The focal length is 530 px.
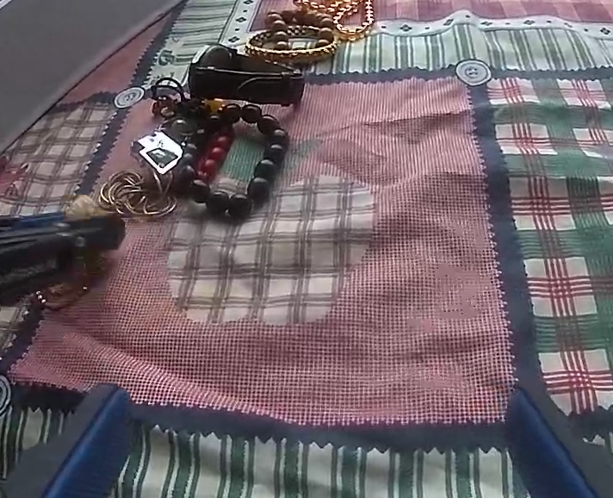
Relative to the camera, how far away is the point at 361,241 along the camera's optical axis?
0.257 metres

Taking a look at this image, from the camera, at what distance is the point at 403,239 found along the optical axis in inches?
10.05

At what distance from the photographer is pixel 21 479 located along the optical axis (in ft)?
0.248

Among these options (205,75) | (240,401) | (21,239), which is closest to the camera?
(21,239)

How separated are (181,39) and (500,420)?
36.8 cm

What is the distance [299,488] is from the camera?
18.8 cm

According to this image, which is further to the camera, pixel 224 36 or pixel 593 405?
pixel 224 36

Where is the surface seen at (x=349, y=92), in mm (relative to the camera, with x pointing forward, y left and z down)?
(330, -27, -100)

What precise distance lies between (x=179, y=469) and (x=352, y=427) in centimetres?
7.2

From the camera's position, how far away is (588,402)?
0.621 feet

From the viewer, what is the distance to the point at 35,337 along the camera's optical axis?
25.1cm

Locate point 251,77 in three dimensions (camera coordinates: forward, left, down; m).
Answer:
(0.312, 0.034, -0.104)

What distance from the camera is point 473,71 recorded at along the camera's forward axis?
323 mm

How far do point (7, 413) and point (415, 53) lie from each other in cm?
33.1

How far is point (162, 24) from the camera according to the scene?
1.405ft

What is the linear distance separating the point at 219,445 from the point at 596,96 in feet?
0.994

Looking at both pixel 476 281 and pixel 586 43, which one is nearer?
pixel 476 281

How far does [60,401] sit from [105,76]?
0.903 ft

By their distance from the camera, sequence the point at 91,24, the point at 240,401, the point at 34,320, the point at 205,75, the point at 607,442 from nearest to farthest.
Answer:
the point at 607,442 → the point at 240,401 → the point at 34,320 → the point at 205,75 → the point at 91,24

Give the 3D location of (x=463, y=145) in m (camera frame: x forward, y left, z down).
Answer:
(0.287, -0.089, -0.059)

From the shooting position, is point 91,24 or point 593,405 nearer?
point 593,405

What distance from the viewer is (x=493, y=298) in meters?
0.231

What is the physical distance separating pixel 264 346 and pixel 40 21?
29.8 centimetres
